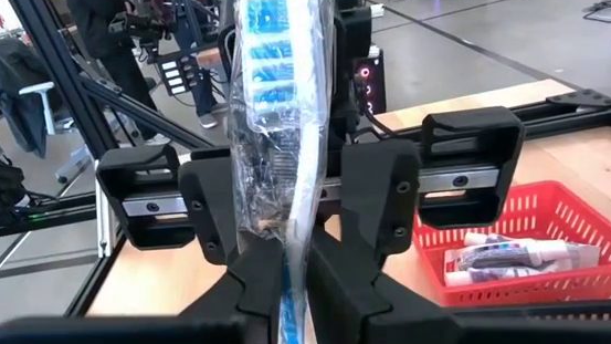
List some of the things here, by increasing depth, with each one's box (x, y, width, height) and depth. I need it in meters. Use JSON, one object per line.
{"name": "toothpaste tube", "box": [445, 239, 155, 32], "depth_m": 0.321}
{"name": "toothpaste tube", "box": [445, 267, 101, 19], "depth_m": 0.322}

